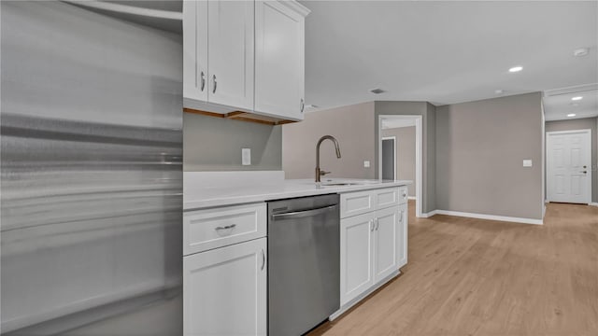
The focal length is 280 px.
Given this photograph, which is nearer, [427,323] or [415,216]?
[427,323]

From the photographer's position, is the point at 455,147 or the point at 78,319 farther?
the point at 455,147

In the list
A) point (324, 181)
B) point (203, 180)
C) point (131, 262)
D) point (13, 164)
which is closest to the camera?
point (13, 164)

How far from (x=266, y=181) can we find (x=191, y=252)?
1093 mm

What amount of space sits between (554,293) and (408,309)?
1.29 m

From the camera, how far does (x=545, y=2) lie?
223 centimetres

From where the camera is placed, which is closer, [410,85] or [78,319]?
[78,319]

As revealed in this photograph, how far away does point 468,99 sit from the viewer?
532cm

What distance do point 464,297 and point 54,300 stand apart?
2501 mm

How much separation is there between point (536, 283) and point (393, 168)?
20.0ft

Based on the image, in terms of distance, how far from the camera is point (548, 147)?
24.7 ft

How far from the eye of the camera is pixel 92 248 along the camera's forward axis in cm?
50

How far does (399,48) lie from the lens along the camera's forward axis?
3090 mm

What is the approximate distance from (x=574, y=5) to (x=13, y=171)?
3531mm

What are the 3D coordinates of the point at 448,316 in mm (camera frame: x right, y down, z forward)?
(1000, 1000, 1854)

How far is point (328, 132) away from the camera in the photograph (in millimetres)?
6238

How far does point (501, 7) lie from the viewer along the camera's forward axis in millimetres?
2316

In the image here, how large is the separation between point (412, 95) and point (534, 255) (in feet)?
10.1

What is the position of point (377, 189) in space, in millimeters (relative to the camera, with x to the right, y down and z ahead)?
(592, 160, 2098)

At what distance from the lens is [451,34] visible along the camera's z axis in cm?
276

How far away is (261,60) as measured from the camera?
1.73 m

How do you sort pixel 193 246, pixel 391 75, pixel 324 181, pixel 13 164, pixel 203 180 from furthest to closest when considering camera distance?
pixel 391 75 > pixel 324 181 > pixel 203 180 > pixel 193 246 > pixel 13 164

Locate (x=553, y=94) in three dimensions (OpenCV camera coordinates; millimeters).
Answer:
(4501, -1297, 4887)
